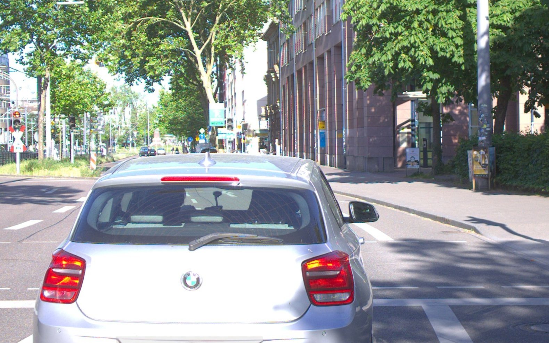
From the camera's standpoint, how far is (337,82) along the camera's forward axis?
75407 mm

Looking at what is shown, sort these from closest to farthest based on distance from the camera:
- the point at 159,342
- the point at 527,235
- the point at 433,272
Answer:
the point at 159,342, the point at 433,272, the point at 527,235

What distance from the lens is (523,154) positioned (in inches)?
1316

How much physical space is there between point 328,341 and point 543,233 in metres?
14.7

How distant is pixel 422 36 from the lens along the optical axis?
118 ft

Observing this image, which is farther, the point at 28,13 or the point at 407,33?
the point at 28,13

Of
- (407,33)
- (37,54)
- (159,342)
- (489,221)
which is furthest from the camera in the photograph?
(37,54)

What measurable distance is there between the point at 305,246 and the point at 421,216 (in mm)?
19992

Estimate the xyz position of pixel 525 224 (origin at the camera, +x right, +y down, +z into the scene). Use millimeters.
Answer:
(4351, 913, 20565)

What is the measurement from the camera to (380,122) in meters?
58.6

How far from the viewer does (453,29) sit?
3598 centimetres

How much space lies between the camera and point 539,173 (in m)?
32.3

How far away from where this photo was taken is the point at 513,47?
128 ft

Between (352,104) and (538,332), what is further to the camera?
(352,104)

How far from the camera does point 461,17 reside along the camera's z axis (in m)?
35.9

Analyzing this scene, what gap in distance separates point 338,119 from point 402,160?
1722 cm

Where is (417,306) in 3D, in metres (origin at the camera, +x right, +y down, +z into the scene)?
(1.33, 1.24, 11.07)

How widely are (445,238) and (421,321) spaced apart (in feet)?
30.6

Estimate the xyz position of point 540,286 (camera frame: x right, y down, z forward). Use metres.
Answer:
(2.84, 1.22, 12.68)

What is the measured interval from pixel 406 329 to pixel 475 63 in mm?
32653

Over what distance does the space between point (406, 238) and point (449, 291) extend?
706cm

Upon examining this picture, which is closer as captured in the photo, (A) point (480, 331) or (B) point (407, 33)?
(A) point (480, 331)

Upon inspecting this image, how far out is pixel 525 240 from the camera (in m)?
18.7
